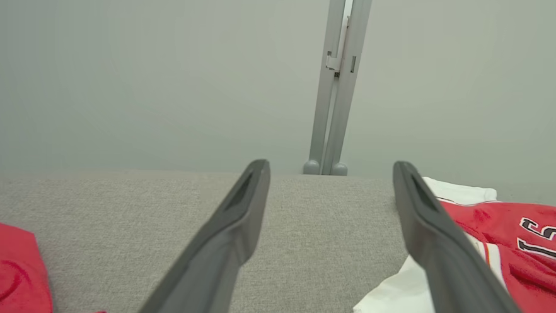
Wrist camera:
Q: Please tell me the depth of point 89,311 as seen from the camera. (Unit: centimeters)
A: around 23.6 centimeters
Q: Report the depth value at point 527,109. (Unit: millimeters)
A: around 722 millimeters
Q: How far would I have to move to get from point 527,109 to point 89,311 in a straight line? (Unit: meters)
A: around 0.955 meters
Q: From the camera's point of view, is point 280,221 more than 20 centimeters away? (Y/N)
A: Y
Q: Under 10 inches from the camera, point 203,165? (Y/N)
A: N
